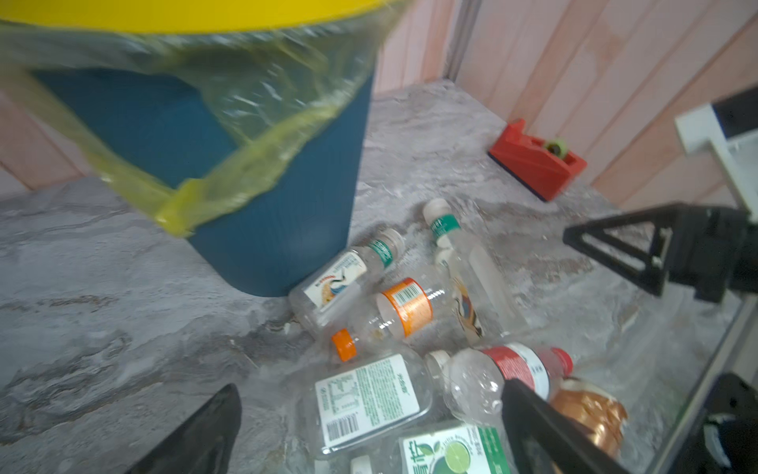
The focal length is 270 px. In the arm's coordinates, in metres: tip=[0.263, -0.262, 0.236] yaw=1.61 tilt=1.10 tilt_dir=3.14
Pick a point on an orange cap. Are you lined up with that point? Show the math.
Orange cap: pixel (343, 339)
Spot straight below the gripper: (351, 433)
Offset right in the image ≈ -0.012 m
Offset up in the image ≈ 0.076 m
Image right, in the arm's axes = (cos(yaw), sin(yaw)) = (cos(1.61), sin(1.61)) = (-0.039, 0.999)
Image up, in the arm's axes = (-sin(yaw), cos(yaw)) = (-0.999, -0.039)
Move = offset right × image right + offset up × image up = -0.012 × (-0.039, 0.999) + 0.076 × (-0.999, -0.039) = (-0.075, -0.015) m
Target = tip + move = (0.263, -0.262) + (-0.075, -0.015) = (0.188, -0.277) m
Length of the move = √((-0.075)² + (-0.015)²) = 0.076 m
Lined up (within 0.02 m)? 0.076 ≥ 0.02, so no
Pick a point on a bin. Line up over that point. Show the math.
Bin: pixel (217, 121)
Spot straight below the gripper: (351, 433)
Offset right in the image ≈ -0.081 m
Offset up in the image ≈ 0.115 m
Image right, in the arm's axes = (cos(yaw), sin(yaw)) = (cos(1.61), sin(1.61)) = (-0.039, 0.999)
Image up, in the arm's axes = (-sin(yaw), cos(yaw)) = (-0.999, -0.039)
Move = offset right × image right + offset up × image up = -0.081 × (-0.039, 0.999) + 0.115 × (-0.999, -0.039) = (-0.112, -0.085) m
Target = tip + move = (0.263, -0.262) + (-0.112, -0.085) = (0.151, -0.347) m
Length of the move = √((-0.112)² + (-0.085)²) = 0.141 m
Lined up before the move (within 0.02 m)? 0.141 ≥ 0.02, so no
